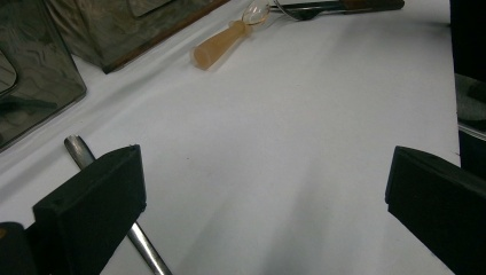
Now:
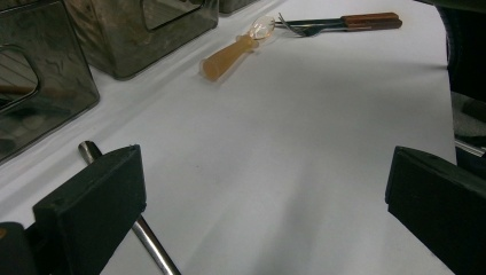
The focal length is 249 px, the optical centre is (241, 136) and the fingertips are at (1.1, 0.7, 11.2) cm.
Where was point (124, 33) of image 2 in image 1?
[109, 22]
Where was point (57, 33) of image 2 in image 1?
[37, 22]
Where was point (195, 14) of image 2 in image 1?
out of view
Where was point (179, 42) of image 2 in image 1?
[169, 30]
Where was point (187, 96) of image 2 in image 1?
[178, 86]
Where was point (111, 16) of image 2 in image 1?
[94, 4]
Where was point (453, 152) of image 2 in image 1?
[456, 146]
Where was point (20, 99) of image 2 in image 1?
out of view
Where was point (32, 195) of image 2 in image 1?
[17, 192]
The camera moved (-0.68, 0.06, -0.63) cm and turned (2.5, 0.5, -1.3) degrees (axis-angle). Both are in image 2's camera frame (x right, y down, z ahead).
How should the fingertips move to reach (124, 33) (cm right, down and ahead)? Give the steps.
Same point in image 1: (109, 22)
Lens distortion: small
Without the rotation = (109, 22) rotated by (-2.5, -0.5, 1.3) degrees = (111, 31)
Disparity in x = 111 − 124 = -13 px
Pixels from centre = 111 − 241 = -130 px
Depth = (focal length × move right − pixels from centre × move ahead) / disparity = (249 × (-0.68) − (-130) × (-0.63)) / (-13) = (-169.32 − 81.9) / (-13) = -251.22 / (-13) = 19.3 cm
Right of the camera ≈ -9.2 cm
Down from the camera ≈ -8.1 cm
From the fingertips = (right, down, depth) − fingertips = (-9.2, -8.1, 19.3) − (1.1, 0.7, 11.2) = (-10.3, -8.8, 8.1) cm
Would the fingertips close on that exact spot? no
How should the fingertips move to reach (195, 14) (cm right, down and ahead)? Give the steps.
Same point in image 1: out of view, so can't triangulate
Depth by eye ≈ 25.1 cm
Right of the camera ≈ -4.7 cm
Down from the camera ≈ -12.5 cm
From the fingertips = (right, down, depth) − fingertips = (-4.7, -12.5, 25.1) − (1.1, 0.7, 11.2) = (-5.8, -13.2, 13.9) cm
Would the fingertips close on that exact spot? no
